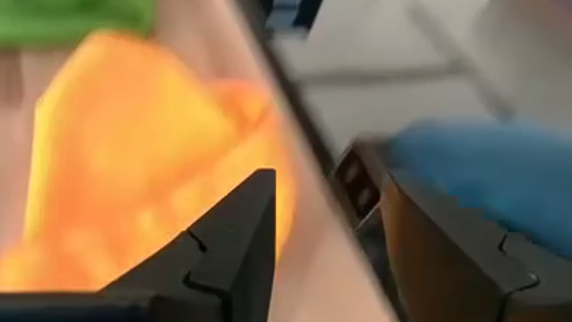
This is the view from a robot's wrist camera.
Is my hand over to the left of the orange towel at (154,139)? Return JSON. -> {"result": false}
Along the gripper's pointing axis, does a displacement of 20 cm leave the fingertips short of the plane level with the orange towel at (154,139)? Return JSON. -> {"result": false}
